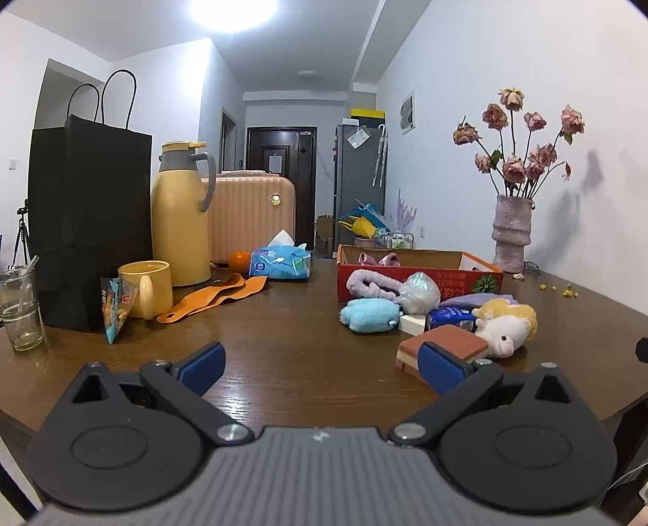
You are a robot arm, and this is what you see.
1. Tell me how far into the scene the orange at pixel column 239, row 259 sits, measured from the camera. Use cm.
70.7 centimeters
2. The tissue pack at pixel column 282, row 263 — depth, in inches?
26.1 inches
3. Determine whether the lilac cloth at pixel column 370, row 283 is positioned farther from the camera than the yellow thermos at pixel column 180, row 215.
no
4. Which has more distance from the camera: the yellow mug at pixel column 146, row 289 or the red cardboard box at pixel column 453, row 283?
the red cardboard box
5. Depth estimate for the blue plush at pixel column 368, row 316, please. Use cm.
41.7 centimeters
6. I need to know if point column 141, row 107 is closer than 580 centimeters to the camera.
yes
